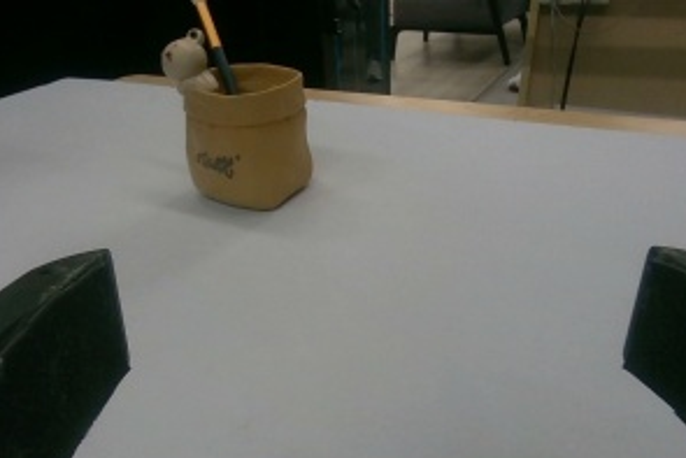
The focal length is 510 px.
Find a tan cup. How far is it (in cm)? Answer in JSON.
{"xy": [247, 154], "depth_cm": 31.3}
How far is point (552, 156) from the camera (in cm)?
37.5
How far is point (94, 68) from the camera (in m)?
1.418
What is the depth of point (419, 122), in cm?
45.5
